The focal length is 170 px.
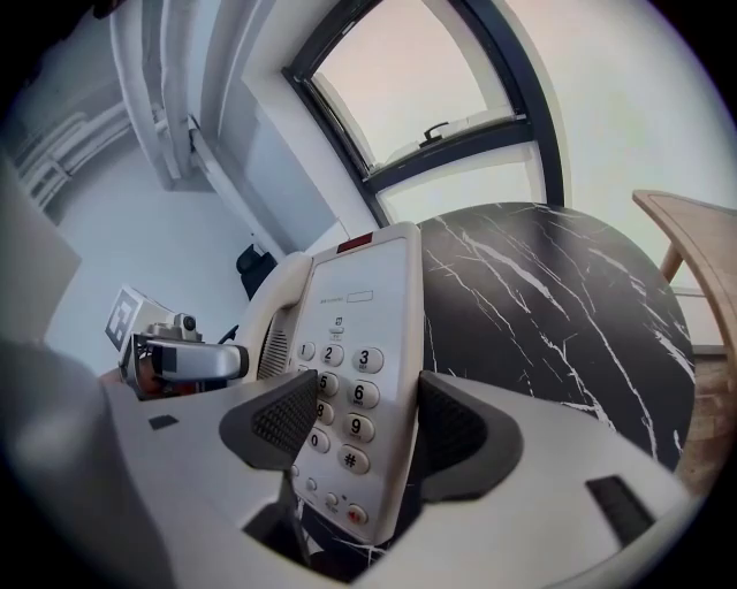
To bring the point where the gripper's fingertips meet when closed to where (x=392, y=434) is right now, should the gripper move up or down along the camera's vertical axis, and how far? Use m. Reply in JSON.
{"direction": "down", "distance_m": 0.018}

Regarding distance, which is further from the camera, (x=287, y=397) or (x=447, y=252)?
(x=447, y=252)

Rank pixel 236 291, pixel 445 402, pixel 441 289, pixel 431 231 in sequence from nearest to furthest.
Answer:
pixel 445 402 < pixel 441 289 < pixel 431 231 < pixel 236 291

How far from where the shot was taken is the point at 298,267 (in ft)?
0.434

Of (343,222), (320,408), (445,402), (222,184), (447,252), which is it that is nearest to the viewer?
(445,402)

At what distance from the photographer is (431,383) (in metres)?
0.074

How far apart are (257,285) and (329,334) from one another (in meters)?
1.552

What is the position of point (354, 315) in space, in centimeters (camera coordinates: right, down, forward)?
(-1.0, 1.6, 10.6)

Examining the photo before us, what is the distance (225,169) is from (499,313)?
6.167 ft

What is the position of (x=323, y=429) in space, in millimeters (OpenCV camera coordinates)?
(-29, 86, 88)

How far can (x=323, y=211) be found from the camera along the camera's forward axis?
877 millimetres

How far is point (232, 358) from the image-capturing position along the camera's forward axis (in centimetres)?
9.7

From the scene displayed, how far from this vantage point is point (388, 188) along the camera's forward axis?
3.007 feet

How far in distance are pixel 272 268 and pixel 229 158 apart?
39.66 inches

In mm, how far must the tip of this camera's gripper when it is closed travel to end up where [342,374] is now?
14

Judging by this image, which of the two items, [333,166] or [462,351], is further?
[333,166]

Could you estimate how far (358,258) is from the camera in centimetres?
11.9

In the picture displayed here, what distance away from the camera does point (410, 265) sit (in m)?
0.102

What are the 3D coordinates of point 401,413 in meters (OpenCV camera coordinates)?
(0.016, 0.061, 0.075)

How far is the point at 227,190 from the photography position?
0.932 m

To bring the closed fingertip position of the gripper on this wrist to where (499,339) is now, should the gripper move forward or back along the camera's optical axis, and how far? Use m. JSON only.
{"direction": "forward", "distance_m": 0.080}

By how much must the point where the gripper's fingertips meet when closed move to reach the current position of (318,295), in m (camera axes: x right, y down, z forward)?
(-0.030, -0.050, 0.017)

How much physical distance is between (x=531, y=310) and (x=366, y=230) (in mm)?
931

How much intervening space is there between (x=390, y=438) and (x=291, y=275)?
0.126 meters

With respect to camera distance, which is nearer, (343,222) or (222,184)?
(343,222)

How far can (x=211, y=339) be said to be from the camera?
1.198 metres

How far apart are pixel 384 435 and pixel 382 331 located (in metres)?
0.055
